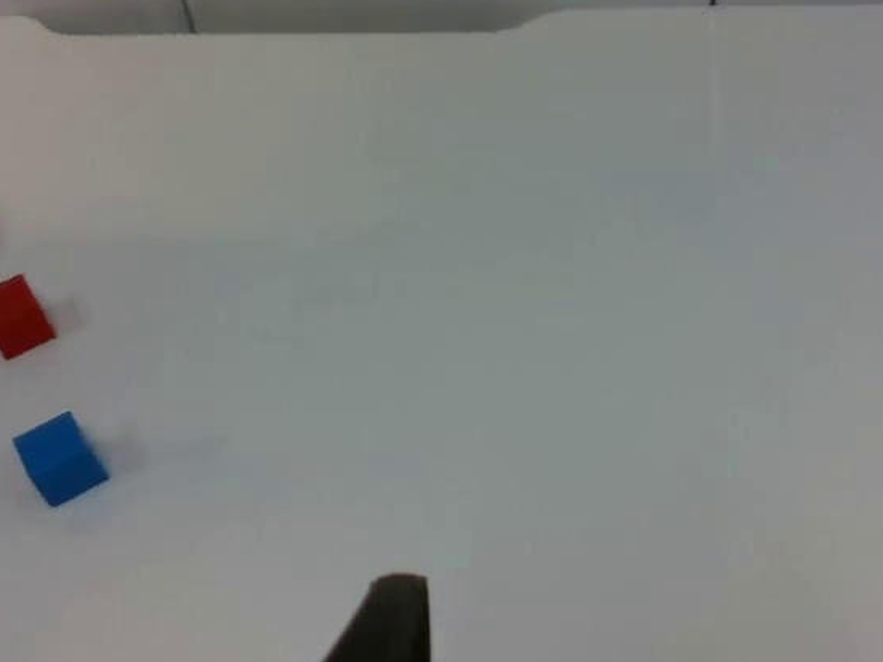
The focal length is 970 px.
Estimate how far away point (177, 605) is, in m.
0.431
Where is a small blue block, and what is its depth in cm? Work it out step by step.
Position in the image: (60, 457)
Edges: (41, 425), (79, 493)
Size in the image = √((79 − 41)² + (493 − 425)²) = 78 px
Physical size ≈ 3.7 cm
Distance = focal length × physical size ÷ size in the image = 970 × 3.7 ÷ 78 = 46.0 cm
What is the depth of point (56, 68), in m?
0.722
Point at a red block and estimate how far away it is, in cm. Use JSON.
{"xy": [15, 316], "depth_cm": 52.1}
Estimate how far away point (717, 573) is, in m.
0.423
